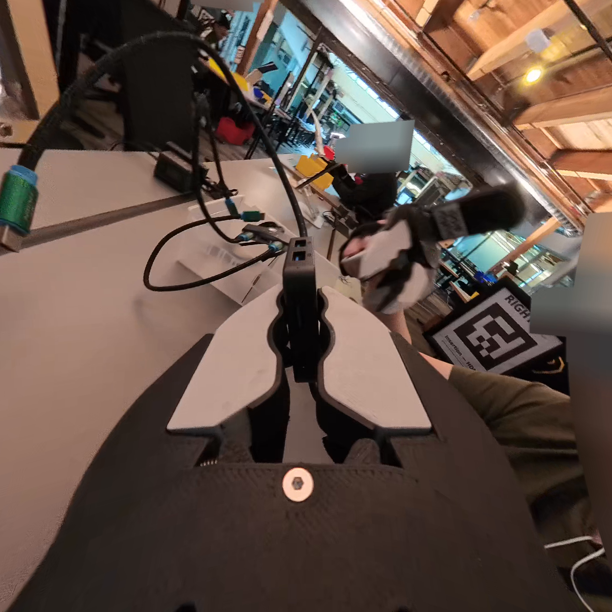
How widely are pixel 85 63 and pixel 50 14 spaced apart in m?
1.953

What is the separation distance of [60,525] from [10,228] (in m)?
0.201

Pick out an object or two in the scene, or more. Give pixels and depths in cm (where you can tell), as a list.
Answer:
- green plug (16,201): 13.5 cm
- clear bin (231,265)
- grey bench (82,331): 27.7 cm
- black switch (299,281): 10.3 cm

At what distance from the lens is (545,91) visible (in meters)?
4.088

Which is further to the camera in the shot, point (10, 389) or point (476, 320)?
point (476, 320)

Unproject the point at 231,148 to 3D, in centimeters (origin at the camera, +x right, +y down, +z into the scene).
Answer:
(-117.1, -249.7, 405.9)

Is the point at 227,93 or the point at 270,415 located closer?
the point at 270,415

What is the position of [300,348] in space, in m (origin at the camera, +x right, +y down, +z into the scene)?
(-0.003, 0.020, 0.117)

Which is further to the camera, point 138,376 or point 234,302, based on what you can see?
point 234,302

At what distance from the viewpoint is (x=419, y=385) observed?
0.074m

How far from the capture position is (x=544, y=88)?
160.07 inches

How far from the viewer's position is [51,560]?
1.73 inches

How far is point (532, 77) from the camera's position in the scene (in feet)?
12.355

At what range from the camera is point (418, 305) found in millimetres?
4174

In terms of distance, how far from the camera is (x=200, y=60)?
3.358 m

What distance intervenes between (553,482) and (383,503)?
18.11 inches

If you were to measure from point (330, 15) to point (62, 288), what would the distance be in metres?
6.963

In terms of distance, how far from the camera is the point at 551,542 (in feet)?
0.991
